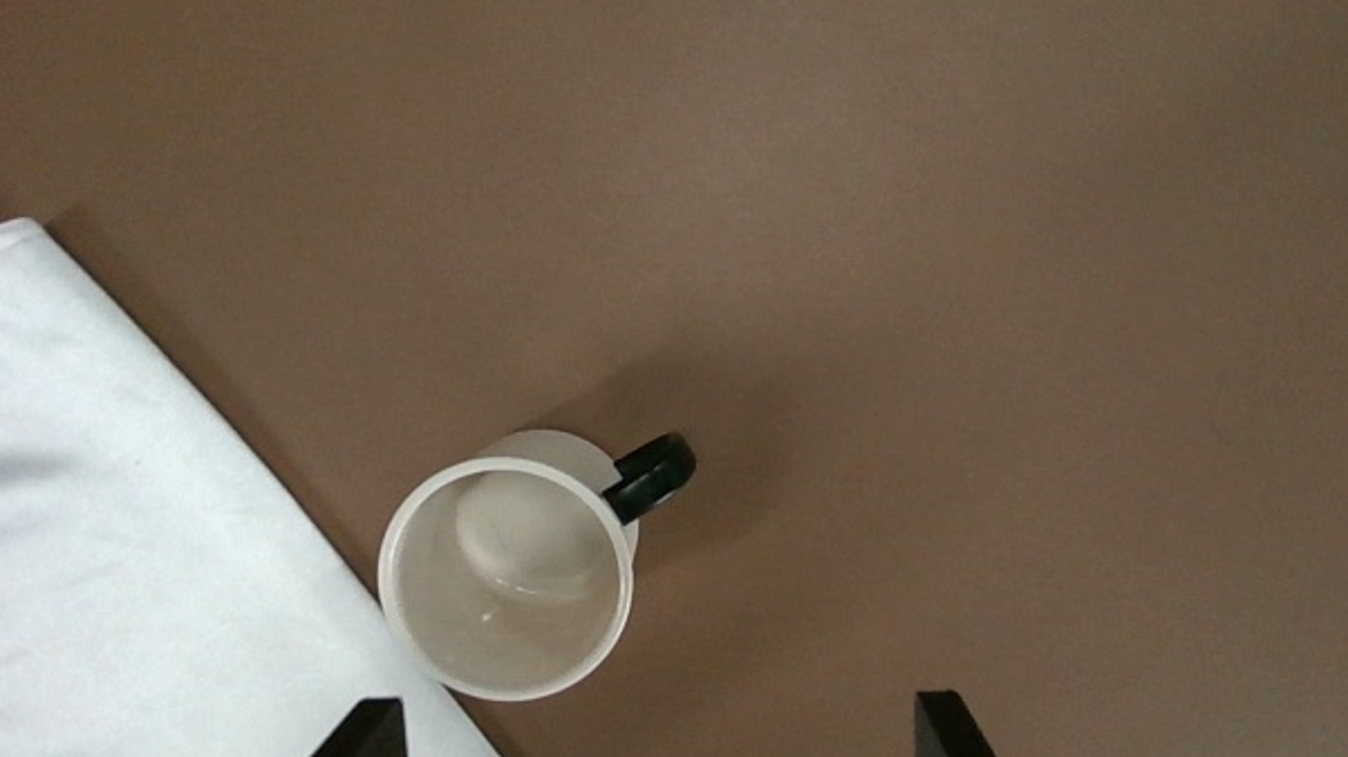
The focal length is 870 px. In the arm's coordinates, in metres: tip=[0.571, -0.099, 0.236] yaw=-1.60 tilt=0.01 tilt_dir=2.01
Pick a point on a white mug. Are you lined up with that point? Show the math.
White mug: pixel (511, 574)
Where the gripper would land: (697, 472)
Error right in the picture ≈ -0.091 m
Error up in the picture ≈ -0.058 m
Picture right, in the arm's axes = (cos(yaw), sin(yaw)) = (cos(-1.60), sin(-1.60)) = (-0.029, -1.000)
Picture up, in the arm's axes = (-sin(yaw), cos(yaw)) = (1.000, -0.029)
Move = error right * picture right + error up * picture up = -0.091 * (-0.029, -1.000) + (-0.058) * (1.000, -0.029) = (-0.055, 0.093) m
Goal = tip + move = (0.571, -0.099) + (-0.055, 0.093) = (0.516, -0.006) m
Distance to move = sqrt((-0.055)^2 + 0.093^2) = 0.108 m
Lined up (within 0.02 m)? 0.108 >= 0.02, so no
